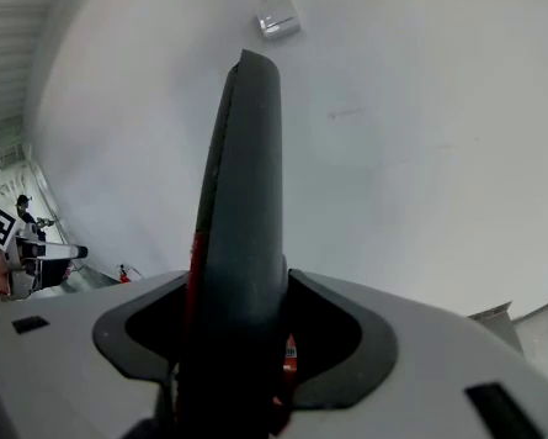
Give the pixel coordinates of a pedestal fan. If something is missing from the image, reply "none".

none

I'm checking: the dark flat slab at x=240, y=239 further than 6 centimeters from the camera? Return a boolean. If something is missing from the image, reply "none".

True

